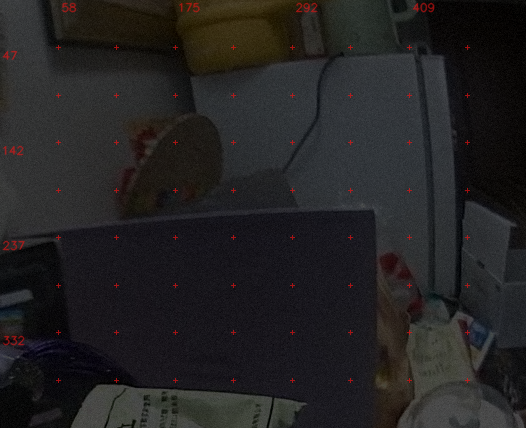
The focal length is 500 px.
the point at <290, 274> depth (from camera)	30.5 cm
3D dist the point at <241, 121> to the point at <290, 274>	73.9 cm
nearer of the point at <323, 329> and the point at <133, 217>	the point at <323, 329>
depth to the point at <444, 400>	30.5 cm
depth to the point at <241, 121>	100.6 cm
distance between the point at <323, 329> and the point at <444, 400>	10.0 cm
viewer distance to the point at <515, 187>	136.4 cm
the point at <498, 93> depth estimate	339.4 cm
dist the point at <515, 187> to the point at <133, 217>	119.6 cm
